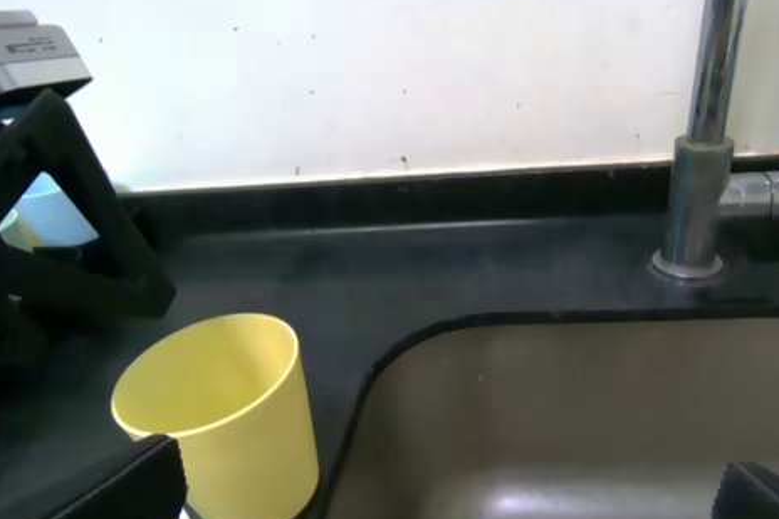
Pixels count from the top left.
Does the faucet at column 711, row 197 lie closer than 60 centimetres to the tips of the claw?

yes

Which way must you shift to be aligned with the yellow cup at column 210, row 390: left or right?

left

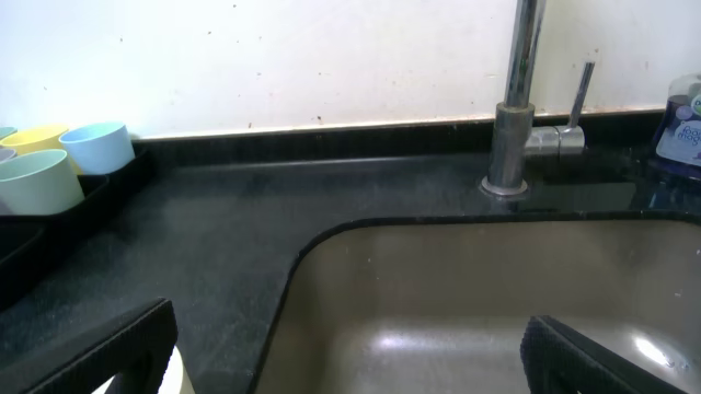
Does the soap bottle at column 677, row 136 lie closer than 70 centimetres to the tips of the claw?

yes

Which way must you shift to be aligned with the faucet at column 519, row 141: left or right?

right

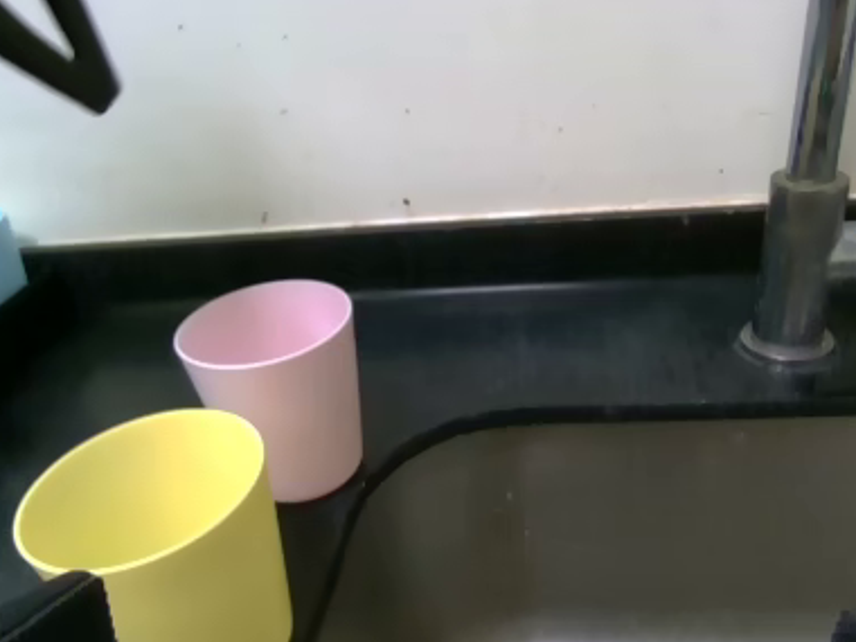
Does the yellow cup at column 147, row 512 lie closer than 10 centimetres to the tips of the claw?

no

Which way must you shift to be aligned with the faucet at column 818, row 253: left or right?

right

